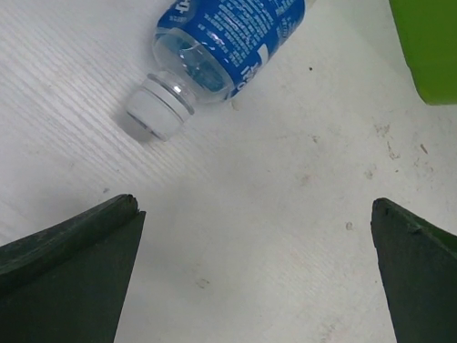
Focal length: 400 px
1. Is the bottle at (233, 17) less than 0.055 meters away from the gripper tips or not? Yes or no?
no
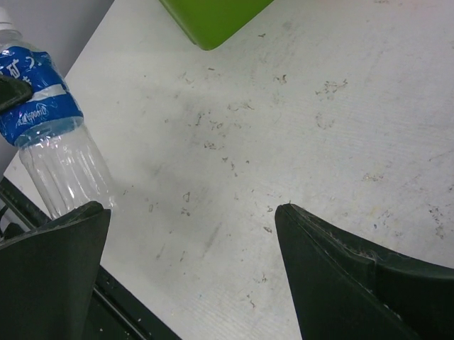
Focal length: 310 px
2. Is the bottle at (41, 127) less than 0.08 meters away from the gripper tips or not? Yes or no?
no
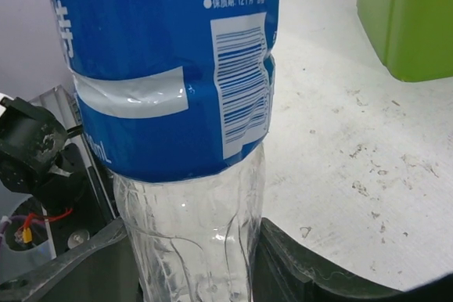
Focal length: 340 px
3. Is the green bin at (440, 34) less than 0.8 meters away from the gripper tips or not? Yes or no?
yes
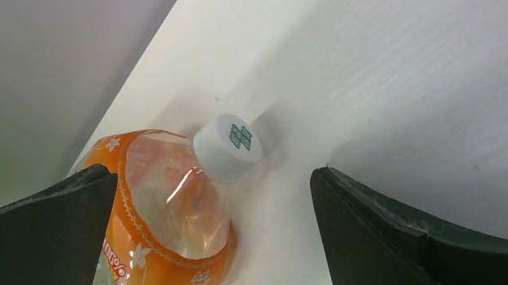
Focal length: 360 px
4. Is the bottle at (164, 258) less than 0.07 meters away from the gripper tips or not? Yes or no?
yes
